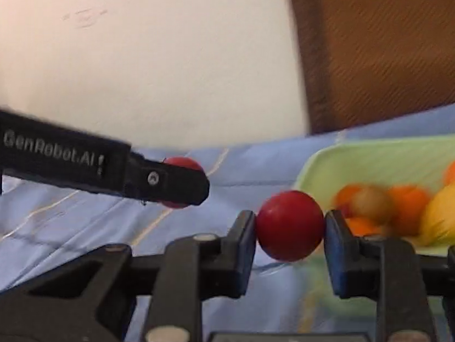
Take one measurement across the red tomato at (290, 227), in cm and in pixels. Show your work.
True size ~ 2.3 cm
Opposite edges: (272, 197), (307, 255)
Apparent size = sqrt((307 - 272)**2 + (255 - 197)**2) = 68 px
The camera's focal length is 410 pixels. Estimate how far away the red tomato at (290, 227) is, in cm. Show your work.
Distance = focal length * true size / apparent size = 410 * 2.3 / 68 = 13.9 cm
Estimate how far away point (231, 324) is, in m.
0.210
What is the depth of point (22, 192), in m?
0.435
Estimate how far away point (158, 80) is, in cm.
55.4
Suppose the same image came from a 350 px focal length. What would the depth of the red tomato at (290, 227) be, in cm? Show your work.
Distance = focal length * true size / apparent size = 350 * 2.3 / 68 = 11.8 cm
